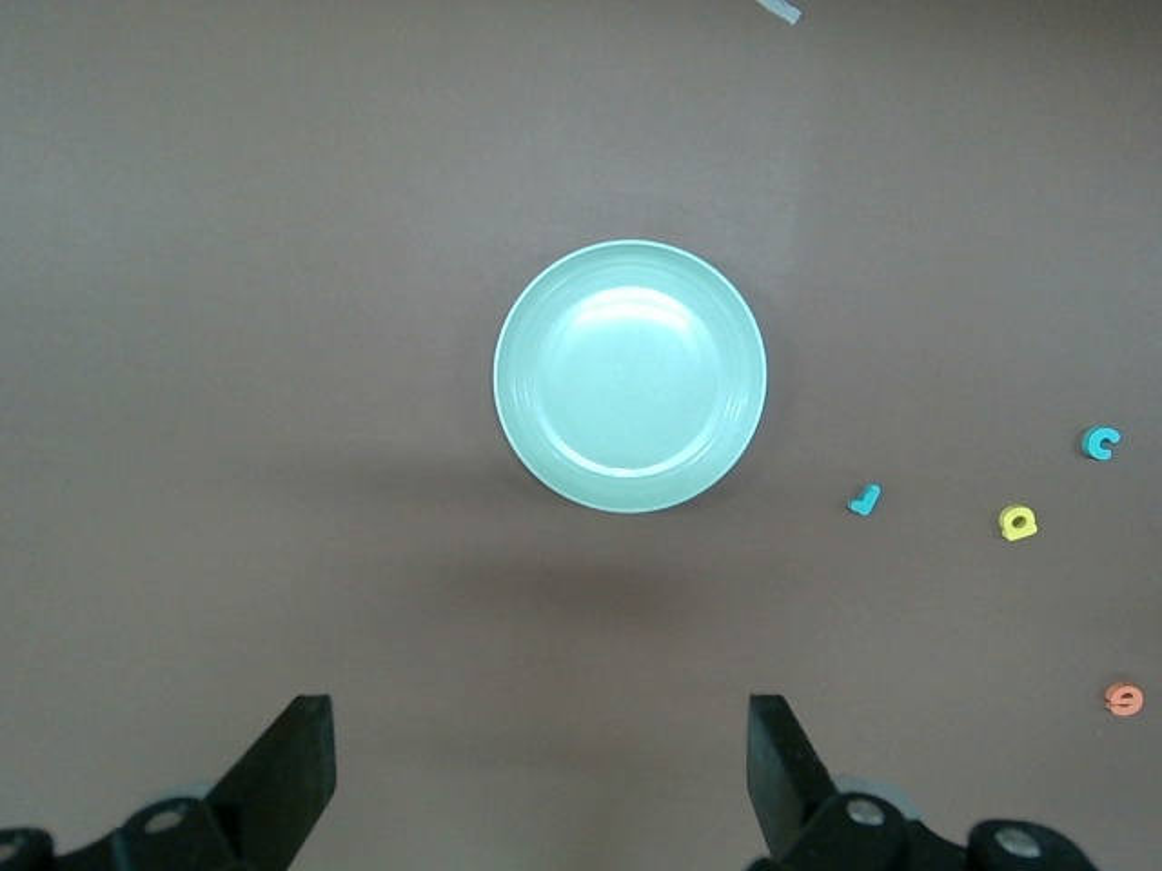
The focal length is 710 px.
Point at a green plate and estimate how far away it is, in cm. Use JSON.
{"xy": [630, 362], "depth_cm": 52.6}
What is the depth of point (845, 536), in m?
0.55
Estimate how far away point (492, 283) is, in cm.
52.4
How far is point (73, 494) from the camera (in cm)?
54.6
